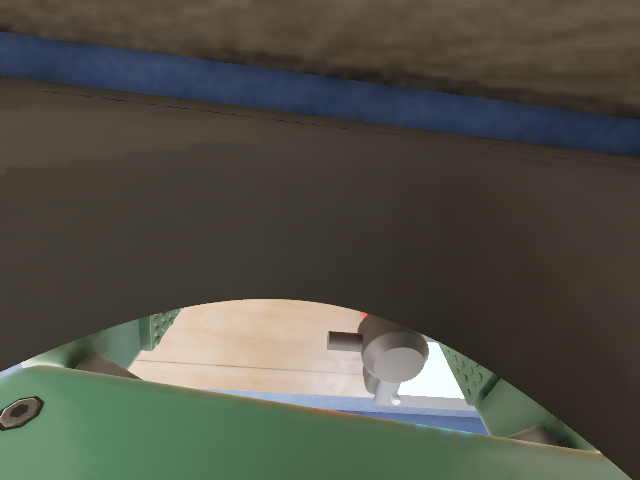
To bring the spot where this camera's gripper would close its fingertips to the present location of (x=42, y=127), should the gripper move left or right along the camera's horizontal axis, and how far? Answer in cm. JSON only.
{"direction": "left", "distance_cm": 7.7}

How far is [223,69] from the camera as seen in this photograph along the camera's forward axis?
878mm

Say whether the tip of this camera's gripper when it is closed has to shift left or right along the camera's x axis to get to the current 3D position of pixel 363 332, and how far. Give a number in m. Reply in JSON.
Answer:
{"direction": "right", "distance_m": 0.021}

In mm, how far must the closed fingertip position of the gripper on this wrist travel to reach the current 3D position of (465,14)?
310

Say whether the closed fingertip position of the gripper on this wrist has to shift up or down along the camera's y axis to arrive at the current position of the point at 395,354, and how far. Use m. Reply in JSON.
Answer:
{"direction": "down", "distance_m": 0.051}

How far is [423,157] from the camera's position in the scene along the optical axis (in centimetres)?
11.6

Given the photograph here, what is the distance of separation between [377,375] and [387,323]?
2.7cm

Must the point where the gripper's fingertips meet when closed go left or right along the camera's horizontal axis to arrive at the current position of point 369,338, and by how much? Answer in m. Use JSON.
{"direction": "right", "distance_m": 0.023}

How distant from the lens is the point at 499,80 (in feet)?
1.951

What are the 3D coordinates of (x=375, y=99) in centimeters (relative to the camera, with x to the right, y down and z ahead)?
(18.9, -47.8, 92.4)

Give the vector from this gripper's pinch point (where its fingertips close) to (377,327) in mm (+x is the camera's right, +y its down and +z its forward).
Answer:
(28, 40, -3)

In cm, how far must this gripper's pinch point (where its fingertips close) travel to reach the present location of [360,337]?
5.1

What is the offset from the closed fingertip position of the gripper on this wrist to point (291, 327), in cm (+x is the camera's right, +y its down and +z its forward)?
(-4.2, 11.4, 22.6)

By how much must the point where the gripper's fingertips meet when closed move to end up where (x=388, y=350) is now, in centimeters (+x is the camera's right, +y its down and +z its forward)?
(3.1, 4.9, -1.2)

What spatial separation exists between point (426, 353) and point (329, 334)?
51 millimetres

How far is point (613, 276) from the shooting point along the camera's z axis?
2.9 centimetres

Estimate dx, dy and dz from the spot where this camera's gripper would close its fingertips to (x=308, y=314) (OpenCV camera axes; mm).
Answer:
(-18, 93, 216)

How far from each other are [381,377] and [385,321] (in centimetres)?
2.9

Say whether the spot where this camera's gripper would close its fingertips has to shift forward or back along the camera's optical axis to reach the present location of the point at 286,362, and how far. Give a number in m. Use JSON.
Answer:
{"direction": "forward", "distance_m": 0.254}

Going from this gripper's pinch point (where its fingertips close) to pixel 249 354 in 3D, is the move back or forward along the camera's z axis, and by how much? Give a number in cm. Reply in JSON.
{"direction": "forward", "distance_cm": 24.6}
